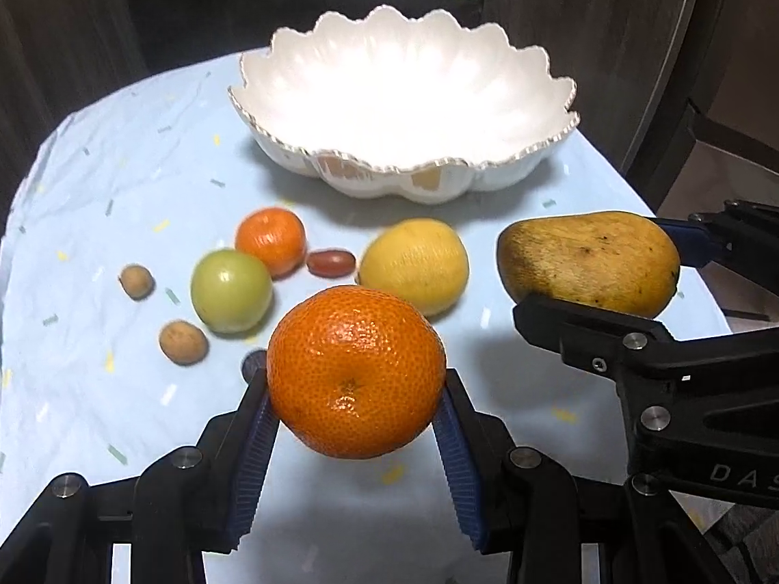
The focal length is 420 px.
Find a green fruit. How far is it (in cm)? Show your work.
Location: (232, 284)
Endpoints: (231, 249), (231, 333)
Apparent span = 333 − 249 = 84 px
Real span ≈ 4.7 cm
Distance = focal length × real span ÷ apparent span = 420 × 4.7 ÷ 84 = 23.5 cm
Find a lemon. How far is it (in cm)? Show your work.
Location: (418, 262)
Endpoints: (374, 240), (466, 284)
Apparent span = √((466 − 374)² + (284 − 240)²) = 102 px
Real span ≈ 5.6 cm
Distance = focal length × real span ÷ apparent span = 420 × 5.6 ÷ 102 = 23.1 cm
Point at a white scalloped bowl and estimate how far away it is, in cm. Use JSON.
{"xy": [429, 111], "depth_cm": 37.4}
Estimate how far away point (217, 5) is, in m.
0.559
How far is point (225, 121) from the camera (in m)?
0.384
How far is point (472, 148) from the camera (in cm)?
33.7
